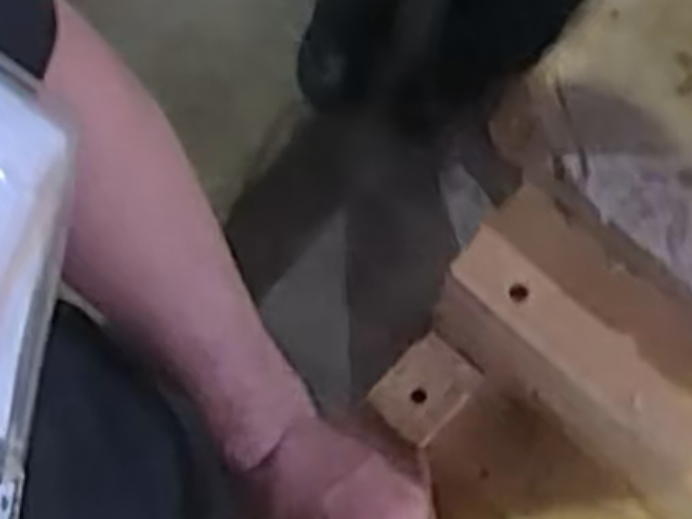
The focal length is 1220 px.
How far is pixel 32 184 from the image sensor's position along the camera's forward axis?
305 mm

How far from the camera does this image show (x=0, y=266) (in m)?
0.29

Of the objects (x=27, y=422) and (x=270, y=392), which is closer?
(x=27, y=422)

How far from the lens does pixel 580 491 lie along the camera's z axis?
0.68 meters

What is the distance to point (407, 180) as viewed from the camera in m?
1.60

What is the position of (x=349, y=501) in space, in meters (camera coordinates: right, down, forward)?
(0.001, 0.118, 0.601)

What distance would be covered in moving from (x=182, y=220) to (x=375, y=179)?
1.07 meters

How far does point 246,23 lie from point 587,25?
1.17 metres

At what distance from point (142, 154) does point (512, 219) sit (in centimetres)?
17.8

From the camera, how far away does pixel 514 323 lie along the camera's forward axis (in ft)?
1.90

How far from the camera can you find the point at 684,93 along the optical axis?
57.1cm

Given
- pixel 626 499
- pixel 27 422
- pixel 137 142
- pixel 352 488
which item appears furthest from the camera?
pixel 626 499

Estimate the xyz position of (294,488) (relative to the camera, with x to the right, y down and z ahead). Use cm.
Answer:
(-2.6, 11.3, 60.8)

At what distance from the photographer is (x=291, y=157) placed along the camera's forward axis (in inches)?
65.53

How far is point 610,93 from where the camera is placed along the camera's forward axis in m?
0.57

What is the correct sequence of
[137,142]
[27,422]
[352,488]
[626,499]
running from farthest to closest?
[626,499] → [352,488] → [137,142] → [27,422]

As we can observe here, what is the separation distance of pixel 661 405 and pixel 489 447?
145mm

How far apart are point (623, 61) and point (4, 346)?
0.37m

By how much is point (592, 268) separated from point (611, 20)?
116 millimetres

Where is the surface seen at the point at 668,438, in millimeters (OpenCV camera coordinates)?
(143, 79, 555)

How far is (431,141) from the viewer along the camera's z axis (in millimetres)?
1614

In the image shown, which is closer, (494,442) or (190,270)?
(190,270)

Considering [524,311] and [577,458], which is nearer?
[524,311]
